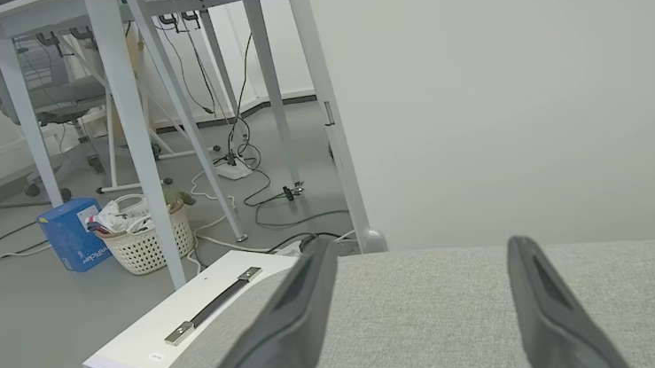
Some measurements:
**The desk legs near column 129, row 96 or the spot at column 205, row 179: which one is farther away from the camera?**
The spot at column 205, row 179.

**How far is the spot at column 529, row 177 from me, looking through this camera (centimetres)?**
54 centimeters.

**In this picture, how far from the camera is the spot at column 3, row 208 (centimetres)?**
248 centimeters.

